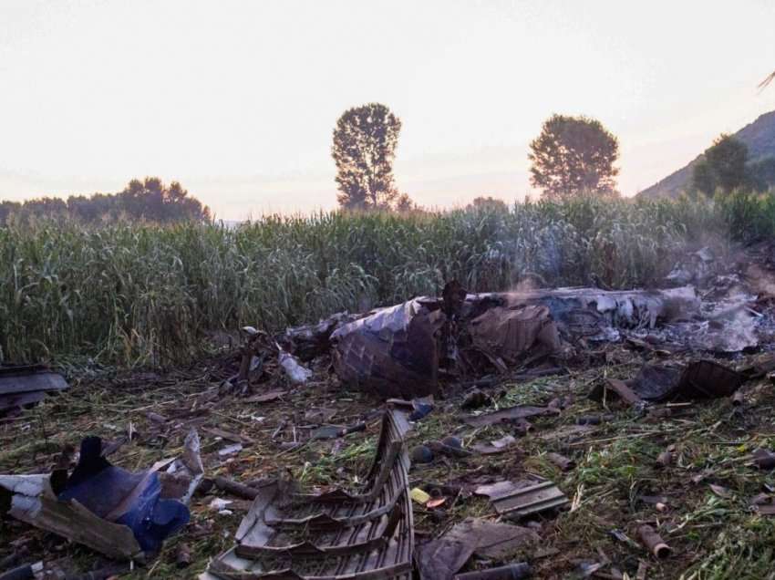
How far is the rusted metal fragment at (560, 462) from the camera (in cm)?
317.6
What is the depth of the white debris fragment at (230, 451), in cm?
419.1
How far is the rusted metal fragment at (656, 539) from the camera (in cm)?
224.8
